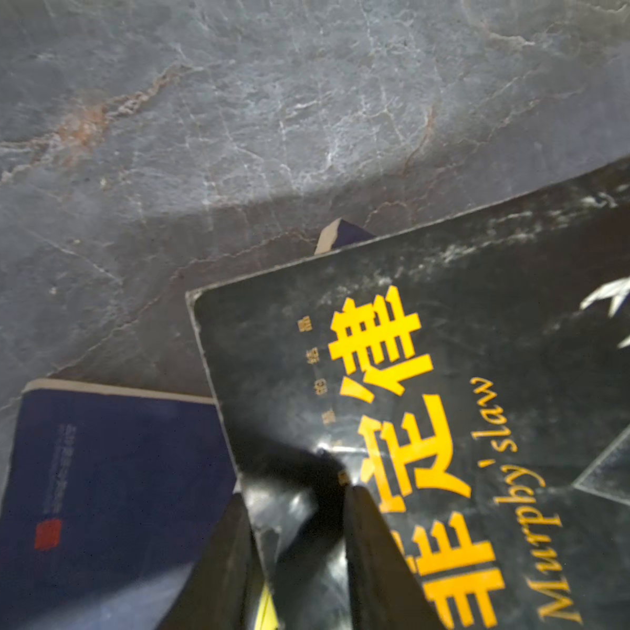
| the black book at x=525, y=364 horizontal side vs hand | Right |
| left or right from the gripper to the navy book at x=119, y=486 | Left |
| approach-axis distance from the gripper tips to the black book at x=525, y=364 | 16 mm |
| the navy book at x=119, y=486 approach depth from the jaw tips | 8 mm |
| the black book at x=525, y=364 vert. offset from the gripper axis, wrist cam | Up: 34 mm |
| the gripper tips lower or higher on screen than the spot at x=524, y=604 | Higher |
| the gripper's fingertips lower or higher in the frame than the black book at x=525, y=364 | Lower |
